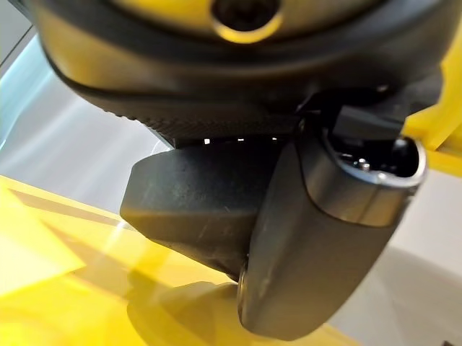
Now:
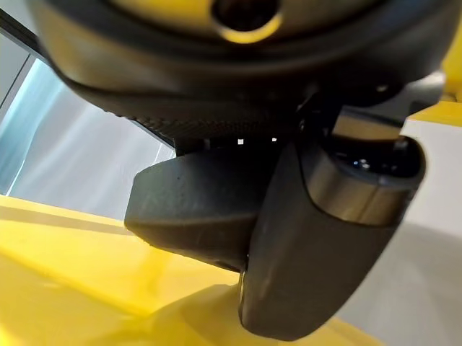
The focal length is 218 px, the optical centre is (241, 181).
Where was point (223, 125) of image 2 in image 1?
on the gripper
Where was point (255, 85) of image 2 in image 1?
on the gripper
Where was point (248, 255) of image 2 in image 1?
on the gripper
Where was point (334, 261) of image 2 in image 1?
on the gripper
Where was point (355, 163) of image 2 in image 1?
on the gripper
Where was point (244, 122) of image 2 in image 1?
on the gripper
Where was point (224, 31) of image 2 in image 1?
on the gripper
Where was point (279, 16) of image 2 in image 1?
on the gripper
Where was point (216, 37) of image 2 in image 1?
on the gripper
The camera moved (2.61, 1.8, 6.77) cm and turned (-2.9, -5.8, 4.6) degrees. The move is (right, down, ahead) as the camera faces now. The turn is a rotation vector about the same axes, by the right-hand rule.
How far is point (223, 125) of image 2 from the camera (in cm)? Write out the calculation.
Match in image 1: it moves with the camera, so can't triangulate
Depth by eye: about 6.9 cm
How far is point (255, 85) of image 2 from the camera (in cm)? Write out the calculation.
Match in image 1: it moves with the camera, so can't triangulate
Depth by eye: about 5.2 cm
